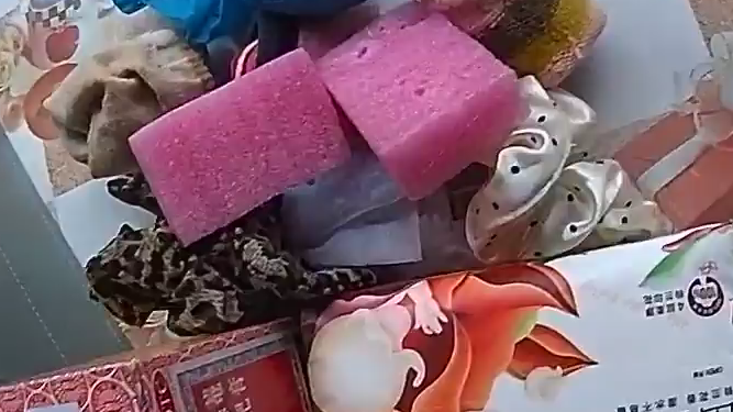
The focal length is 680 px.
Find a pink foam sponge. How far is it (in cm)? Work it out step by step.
Location: (220, 155)
Opposite edges: (213, 90), (269, 199)
Span in pixels = sqrt((269 - 213)^2 + (199 - 90)^2) = 123 px
Actual span: about 4.2 cm
Distance from the camera = focal length * actual span / span in pixels = 680 * 4.2 / 123 = 23.2 cm
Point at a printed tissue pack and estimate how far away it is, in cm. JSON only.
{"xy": [488, 398], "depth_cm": 21.2}
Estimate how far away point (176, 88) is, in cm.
27.5
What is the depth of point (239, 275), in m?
0.228
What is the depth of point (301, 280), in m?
0.220
